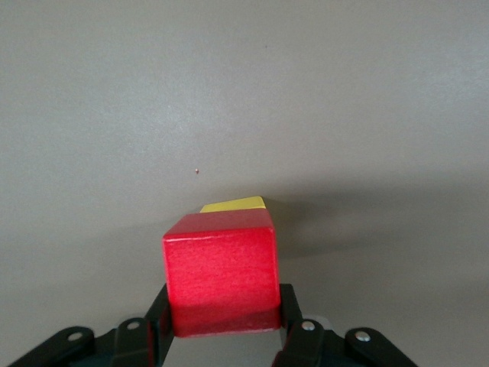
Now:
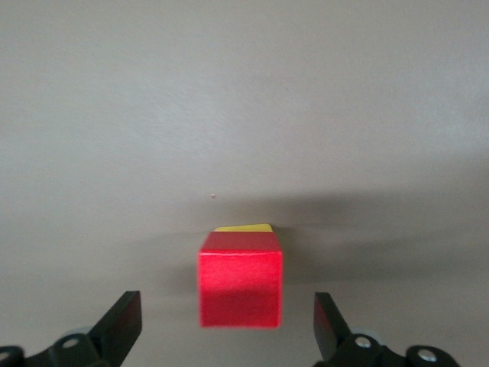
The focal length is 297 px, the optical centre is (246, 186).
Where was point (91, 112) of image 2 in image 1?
[53, 90]
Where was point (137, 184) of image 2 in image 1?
[113, 166]
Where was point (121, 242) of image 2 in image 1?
[103, 231]
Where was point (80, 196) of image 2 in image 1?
[52, 184]
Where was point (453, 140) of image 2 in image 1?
[451, 87]
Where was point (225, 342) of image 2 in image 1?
hidden
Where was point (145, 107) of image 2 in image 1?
[113, 80]
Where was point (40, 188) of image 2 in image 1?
[7, 180]
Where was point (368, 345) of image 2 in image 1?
on the gripper
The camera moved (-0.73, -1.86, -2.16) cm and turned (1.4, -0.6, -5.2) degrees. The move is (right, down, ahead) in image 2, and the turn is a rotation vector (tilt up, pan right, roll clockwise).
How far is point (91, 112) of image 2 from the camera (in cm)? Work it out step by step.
Same point in image 1: (53, 90)
Lens distortion: small
Corrected for the turn = (53, 90) rotated by (-1.4, 0.6, 5.2) degrees = (68, 82)
Parallax in y = 82 - 112 = -30 px
Pixels from centre = 82 - 186 = -104 px
Depth = (focal length * move down - pixels from centre * move ahead) / parallax = (297 * (-1.86) - (-104) * (-2.16)) / (-30) = (-552.42 - 224.64) / (-30) = -777.06 / (-30) = 25.9 cm
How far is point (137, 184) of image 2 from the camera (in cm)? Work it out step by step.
Same point in image 1: (113, 166)
Lens distortion: small
Corrected for the turn = (113, 166) rotated by (-1.4, 0.6, 5.2) degrees = (119, 162)
Parallax in y = 162 - 184 = -22 px
Pixels from centre = 162 - 186 = -24 px
Depth = (focal length * move down - pixels from centre * move ahead) / parallax = (297 * (-1.86) - (-24) * (-2.16)) / (-22) = (-552.42 - 51.84) / (-22) = -604.26 / (-22) = 27.5 cm
